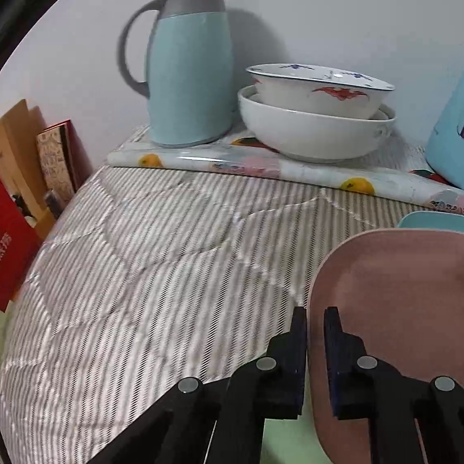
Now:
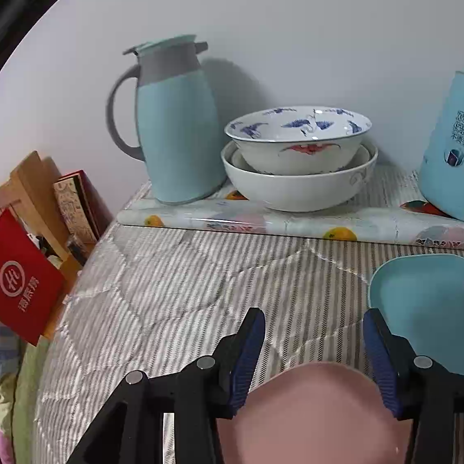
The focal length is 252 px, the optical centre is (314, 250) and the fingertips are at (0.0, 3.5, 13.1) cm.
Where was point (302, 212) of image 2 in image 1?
[319, 160]
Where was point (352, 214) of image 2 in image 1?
[368, 169]
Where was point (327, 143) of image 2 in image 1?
[358, 91]
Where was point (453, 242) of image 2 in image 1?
out of view
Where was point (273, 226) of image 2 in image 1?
[289, 170]
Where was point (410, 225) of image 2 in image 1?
[425, 186]
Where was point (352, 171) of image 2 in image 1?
[379, 123]
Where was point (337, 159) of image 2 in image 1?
[363, 110]
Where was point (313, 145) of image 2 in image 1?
[346, 90]
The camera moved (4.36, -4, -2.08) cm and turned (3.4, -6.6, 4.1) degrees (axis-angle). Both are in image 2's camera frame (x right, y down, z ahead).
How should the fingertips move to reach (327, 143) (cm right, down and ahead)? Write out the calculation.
Same point in image 1: (358, 91)
Lens distortion: too large to triangulate
Depth ≈ 23.1 cm
Right of the camera ≈ 1.3 cm
Down from the camera ≈ -10.5 cm
Offset = (right, down, depth) - fingertips = (1.3, -10.5, 23.1) - (0.0, 3.5, 13.1) = (1.3, -14.0, 10.0) cm
Between the fingers? no
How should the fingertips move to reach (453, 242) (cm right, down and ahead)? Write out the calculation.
Same point in image 1: out of view, so can't triangulate
Depth ≈ 26.9 cm
Right of the camera ≈ 16.7 cm
Down from the camera ≈ -1.0 cm
Offset = (right, down, depth) - fingertips = (16.7, -1.0, 26.9) - (0.0, 3.5, 13.1) = (16.7, -4.5, 13.8) cm
Between the fingers? no
